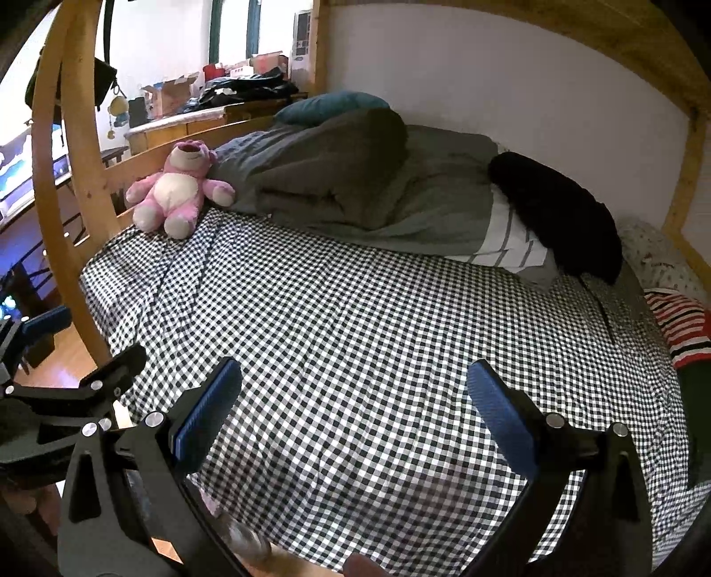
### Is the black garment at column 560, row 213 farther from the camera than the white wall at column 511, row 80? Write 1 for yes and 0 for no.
0

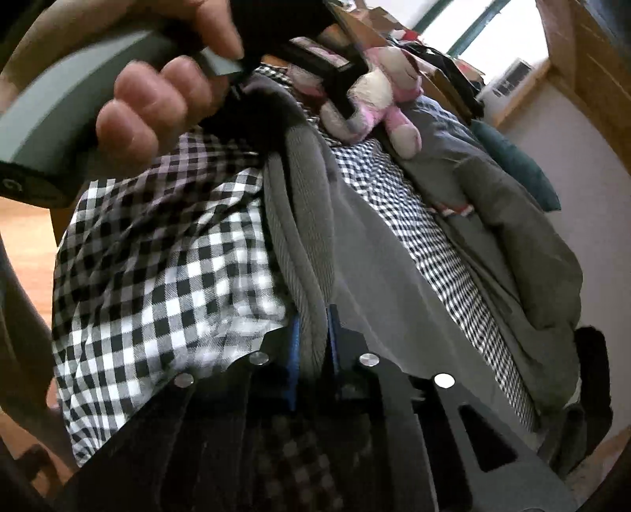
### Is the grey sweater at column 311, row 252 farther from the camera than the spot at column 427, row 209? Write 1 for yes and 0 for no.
0

